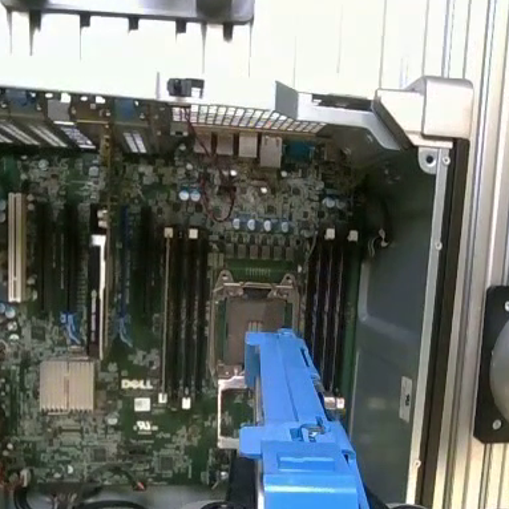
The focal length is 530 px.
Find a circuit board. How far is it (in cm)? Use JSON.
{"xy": [136, 266], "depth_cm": 43.9}
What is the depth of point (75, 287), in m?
0.435
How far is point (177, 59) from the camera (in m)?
0.444
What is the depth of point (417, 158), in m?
0.313
